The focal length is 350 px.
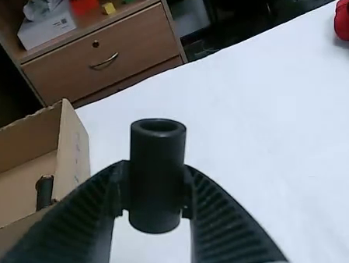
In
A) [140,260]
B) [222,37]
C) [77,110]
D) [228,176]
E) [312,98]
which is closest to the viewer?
[140,260]

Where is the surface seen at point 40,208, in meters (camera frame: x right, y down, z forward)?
(-0.116, 0.066, 0.302)

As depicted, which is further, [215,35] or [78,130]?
[215,35]

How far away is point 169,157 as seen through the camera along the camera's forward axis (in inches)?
4.86

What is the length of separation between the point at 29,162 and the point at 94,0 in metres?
1.018

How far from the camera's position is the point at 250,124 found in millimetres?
319

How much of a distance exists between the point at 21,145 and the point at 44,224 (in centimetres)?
31.4

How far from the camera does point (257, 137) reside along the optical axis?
0.992 feet

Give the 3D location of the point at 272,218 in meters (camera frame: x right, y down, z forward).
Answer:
(0.065, 0.057, 0.237)

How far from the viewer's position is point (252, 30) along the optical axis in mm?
1974

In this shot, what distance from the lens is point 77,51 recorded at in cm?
113.5

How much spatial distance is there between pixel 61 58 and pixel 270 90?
939 millimetres

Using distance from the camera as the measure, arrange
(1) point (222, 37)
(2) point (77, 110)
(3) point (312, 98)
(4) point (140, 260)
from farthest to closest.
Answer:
(1) point (222, 37), (2) point (77, 110), (3) point (312, 98), (4) point (140, 260)

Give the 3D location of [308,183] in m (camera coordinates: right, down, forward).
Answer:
(0.094, 0.036, 0.249)

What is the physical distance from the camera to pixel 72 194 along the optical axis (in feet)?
0.369

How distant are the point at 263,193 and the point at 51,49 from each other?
1031 mm

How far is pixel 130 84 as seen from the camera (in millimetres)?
1246

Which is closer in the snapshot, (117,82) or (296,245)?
(296,245)

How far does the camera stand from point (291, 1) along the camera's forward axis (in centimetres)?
205.2

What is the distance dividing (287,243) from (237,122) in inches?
5.20

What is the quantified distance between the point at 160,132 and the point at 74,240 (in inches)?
1.82

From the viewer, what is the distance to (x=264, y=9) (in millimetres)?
1568

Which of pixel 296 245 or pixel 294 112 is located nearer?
pixel 296 245
